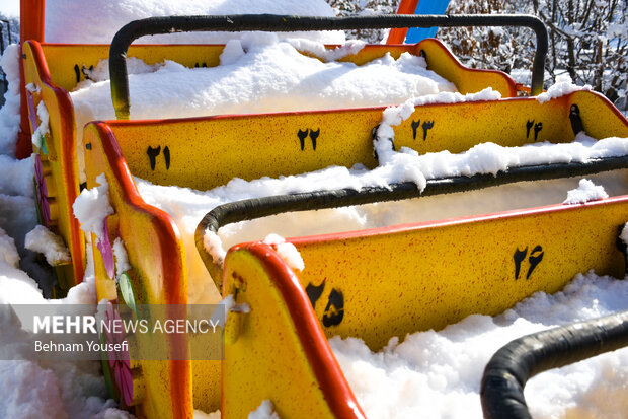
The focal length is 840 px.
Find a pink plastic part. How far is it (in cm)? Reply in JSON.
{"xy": [119, 357], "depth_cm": 235.6}
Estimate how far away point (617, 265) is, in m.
2.432
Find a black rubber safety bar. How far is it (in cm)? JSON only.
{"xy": [301, 26], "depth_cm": 295.0}
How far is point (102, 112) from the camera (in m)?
3.091
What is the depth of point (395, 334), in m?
2.186
